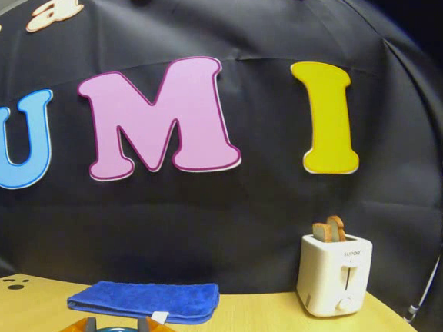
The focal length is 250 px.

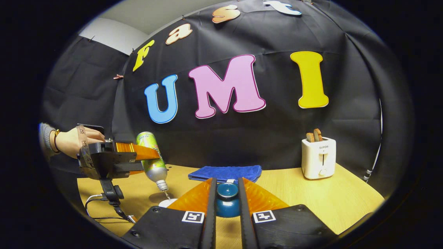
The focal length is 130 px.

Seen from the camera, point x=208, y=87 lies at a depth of 27.0 inches.
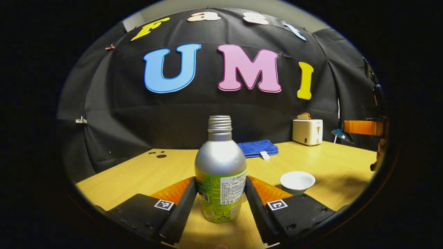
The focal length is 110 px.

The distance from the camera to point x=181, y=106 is 18.7 inches.
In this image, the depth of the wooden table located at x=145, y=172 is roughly 10.6 inches.
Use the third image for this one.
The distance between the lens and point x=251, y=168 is 13.0 inches.
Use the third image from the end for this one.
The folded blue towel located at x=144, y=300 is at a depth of 19.3 inches.
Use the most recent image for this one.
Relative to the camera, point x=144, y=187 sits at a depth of 7.6 inches.
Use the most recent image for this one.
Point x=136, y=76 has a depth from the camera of 15.9 inches.
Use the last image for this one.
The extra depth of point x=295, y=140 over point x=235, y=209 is 18.9 inches.
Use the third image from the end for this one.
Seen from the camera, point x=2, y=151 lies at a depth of 24.2 inches.
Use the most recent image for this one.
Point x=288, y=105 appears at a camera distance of 21.5 inches.
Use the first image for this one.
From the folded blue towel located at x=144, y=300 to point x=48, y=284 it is 15.0 inches.
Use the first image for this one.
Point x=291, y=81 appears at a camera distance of 23.3 inches.
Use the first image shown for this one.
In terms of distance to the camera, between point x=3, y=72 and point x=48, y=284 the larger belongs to point x=3, y=72.
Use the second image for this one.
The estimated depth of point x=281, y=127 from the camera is 22.0 inches.
